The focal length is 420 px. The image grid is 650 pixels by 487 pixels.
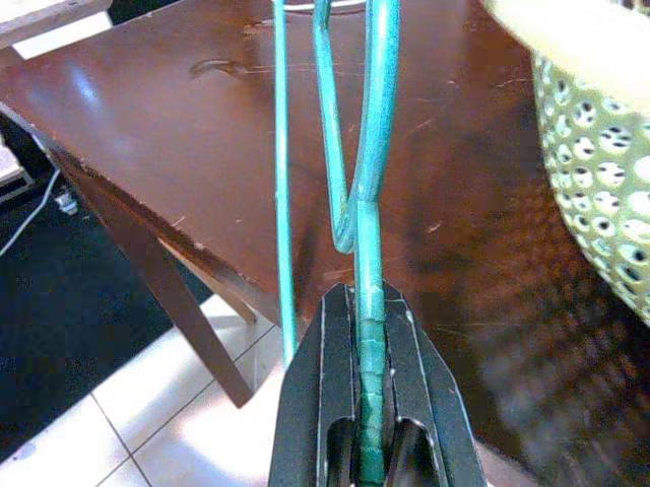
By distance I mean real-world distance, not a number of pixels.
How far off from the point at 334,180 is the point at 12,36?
49.1cm

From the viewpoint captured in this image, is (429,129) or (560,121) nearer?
(560,121)

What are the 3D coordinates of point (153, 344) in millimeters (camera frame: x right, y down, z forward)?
(-420, 242, 973)

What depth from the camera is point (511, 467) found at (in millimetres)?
124

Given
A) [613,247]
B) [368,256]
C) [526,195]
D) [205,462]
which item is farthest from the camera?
[205,462]

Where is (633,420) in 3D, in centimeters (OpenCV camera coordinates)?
(9.7, 5.7, 13.0)

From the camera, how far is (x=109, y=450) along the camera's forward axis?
0.83 meters

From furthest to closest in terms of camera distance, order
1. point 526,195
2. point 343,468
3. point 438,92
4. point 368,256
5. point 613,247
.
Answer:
point 438,92
point 526,195
point 613,247
point 368,256
point 343,468

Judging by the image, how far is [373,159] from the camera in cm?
8.9

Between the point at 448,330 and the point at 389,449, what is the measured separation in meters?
0.09

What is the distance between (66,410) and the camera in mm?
895

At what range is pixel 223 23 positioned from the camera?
15.11 inches

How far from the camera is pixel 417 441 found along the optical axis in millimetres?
66

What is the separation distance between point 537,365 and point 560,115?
84 millimetres

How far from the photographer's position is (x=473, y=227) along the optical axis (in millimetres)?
185

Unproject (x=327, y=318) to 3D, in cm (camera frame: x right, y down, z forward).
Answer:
(-0.1, 1.6, 8.9)

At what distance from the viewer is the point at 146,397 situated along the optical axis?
886 mm

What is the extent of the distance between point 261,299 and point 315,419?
12.1 cm

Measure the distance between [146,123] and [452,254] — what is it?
0.726ft

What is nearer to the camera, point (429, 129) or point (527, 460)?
point (527, 460)

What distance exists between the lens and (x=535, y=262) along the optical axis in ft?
0.56

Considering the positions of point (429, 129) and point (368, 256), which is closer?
point (368, 256)

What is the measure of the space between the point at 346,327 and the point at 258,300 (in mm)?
110
